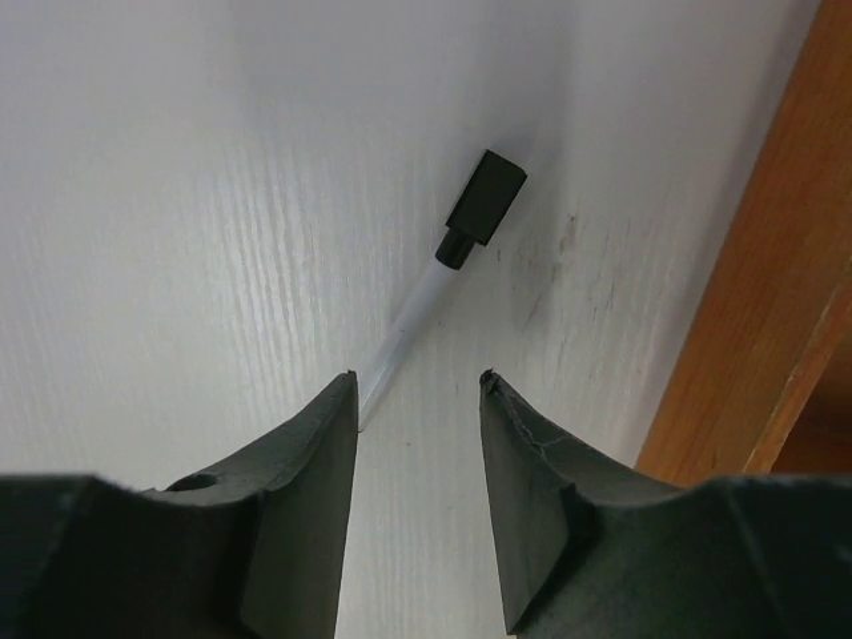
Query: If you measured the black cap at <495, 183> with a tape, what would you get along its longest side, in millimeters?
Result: 34 mm or so.
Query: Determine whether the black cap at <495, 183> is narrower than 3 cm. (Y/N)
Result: Y
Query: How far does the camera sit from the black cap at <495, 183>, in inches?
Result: The depth is 5.5 in.
